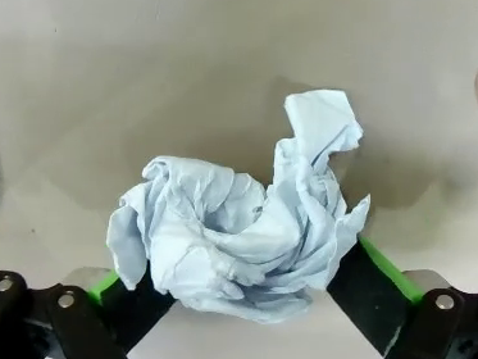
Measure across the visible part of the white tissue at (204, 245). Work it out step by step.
True size: about 5.9 cm
Opposite edges: (126, 282), (337, 184)
Size in pixels = sqrt((337 - 126)^2 + (282 - 184)^2) = 233 px
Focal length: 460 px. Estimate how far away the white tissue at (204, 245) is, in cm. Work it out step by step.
Depth = focal length * true size / size in pixels = 460 * 5.9 / 233 = 11.6 cm
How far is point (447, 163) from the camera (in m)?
0.132
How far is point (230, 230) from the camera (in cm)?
11.7
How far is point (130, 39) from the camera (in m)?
0.109
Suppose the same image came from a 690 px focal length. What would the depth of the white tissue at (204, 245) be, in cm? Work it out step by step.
Depth = focal length * true size / size in pixels = 690 * 5.9 / 233 = 17.5 cm
